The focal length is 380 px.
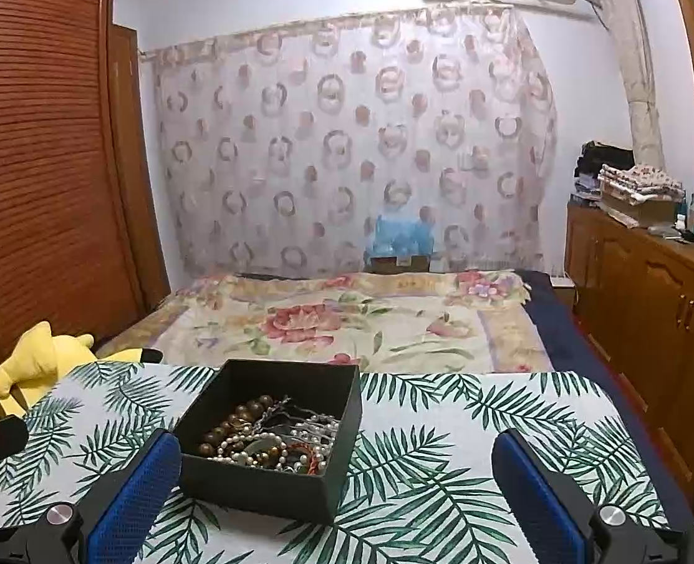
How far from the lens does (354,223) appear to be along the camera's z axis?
2179mm

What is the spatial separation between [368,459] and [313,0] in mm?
2333

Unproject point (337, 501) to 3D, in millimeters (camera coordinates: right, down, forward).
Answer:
(-6, 154, 241)

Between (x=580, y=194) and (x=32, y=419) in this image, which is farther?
(x=580, y=194)

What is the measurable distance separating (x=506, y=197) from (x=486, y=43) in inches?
34.97

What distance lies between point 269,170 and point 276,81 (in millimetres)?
531

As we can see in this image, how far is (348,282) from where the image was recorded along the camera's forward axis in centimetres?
149.3

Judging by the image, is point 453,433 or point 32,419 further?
point 32,419

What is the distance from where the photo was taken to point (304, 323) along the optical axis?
1.226m

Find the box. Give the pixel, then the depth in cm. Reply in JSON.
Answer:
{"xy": [275, 490], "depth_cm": 22.3}

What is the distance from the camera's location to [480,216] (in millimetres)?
2034

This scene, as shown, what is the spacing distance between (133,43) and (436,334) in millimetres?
2482

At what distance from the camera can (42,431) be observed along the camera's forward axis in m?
0.324

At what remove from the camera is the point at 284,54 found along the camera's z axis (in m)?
1.895

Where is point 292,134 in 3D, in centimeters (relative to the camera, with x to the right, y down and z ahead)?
(-30.1, -83.9, 204.7)

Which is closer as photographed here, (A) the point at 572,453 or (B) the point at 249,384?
(A) the point at 572,453

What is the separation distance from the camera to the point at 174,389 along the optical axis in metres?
0.402

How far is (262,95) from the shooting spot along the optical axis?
1.984m
